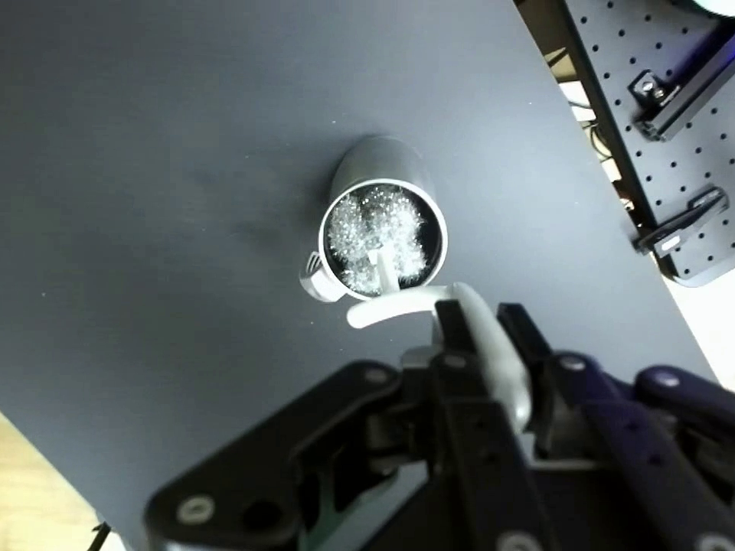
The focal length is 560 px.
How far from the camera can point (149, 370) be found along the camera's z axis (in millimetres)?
627

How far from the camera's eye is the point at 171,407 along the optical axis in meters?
0.639

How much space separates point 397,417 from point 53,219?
22.52 inches

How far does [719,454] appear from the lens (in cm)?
10.8

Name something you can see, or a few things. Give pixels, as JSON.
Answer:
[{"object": "bristles", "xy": [378, 229]}]

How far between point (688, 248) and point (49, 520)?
5.153 ft

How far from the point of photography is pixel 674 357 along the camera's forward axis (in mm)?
660

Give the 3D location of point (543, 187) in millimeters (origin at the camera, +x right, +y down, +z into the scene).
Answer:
(191, -95, 603)

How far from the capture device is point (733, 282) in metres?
1.493

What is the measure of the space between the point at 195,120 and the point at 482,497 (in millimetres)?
556

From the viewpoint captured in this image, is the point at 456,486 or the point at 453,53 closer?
the point at 456,486

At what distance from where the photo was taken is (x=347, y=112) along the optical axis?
1.877 ft

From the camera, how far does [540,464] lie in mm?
98

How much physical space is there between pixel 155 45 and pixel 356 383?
53.4 centimetres

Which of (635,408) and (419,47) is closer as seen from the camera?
(635,408)

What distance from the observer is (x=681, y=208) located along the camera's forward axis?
0.615 m

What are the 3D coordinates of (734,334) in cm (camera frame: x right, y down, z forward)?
(101.3, 16.2, 152.6)

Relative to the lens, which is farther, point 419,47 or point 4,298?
point 4,298
